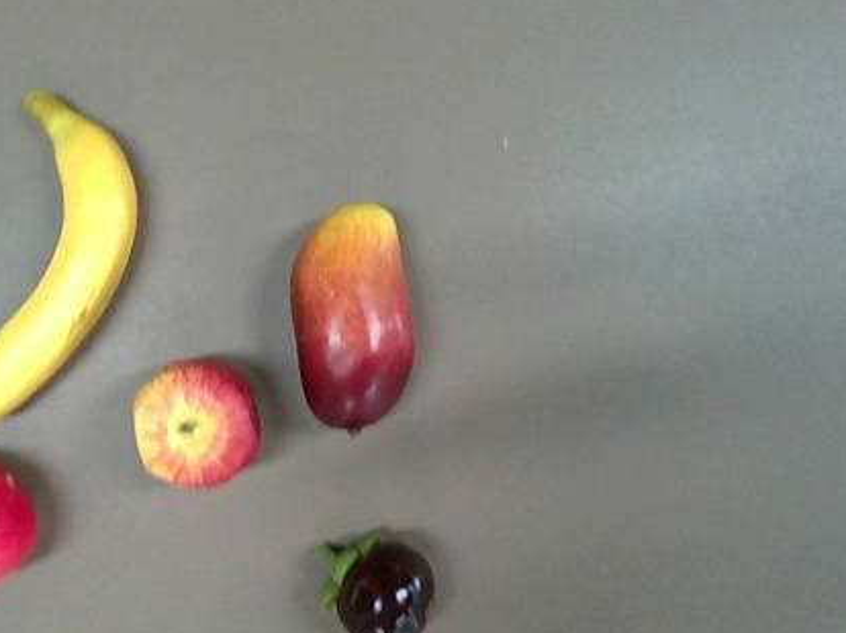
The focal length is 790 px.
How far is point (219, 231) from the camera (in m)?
0.46
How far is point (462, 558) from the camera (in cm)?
48.5
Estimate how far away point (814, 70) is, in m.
0.45
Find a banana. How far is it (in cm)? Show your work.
Location: (60, 272)
Edges: (15, 409), (93, 121)
Size in pixels = √((93 - 15)² + (409 - 121)²) = 298 px
Real size ≈ 16.3 cm
Distance from the camera = focal length × real size / size in pixels = 790 × 16.3 / 298 = 43.2 cm
